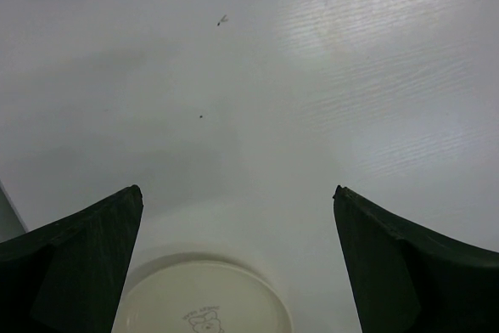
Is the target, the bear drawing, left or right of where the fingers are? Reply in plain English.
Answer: From what I can see, left.
